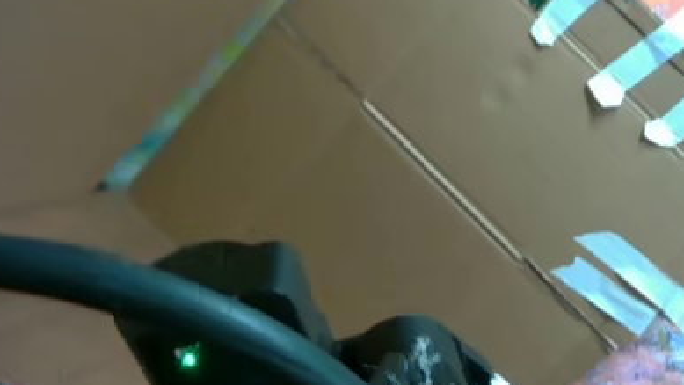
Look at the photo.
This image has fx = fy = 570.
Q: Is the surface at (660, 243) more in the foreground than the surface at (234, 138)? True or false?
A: True.
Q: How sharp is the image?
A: The image is rather soft and blurry, with little fine detail.
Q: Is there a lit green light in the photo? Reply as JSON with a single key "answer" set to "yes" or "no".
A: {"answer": "yes"}
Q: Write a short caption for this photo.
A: A black gripper and a dark cable in front of brown cardboard with strips of pale blue tape.
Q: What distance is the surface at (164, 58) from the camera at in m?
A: Around 0.910 m.
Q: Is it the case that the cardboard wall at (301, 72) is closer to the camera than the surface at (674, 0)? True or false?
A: False.
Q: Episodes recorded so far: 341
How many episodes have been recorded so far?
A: 341 episodes
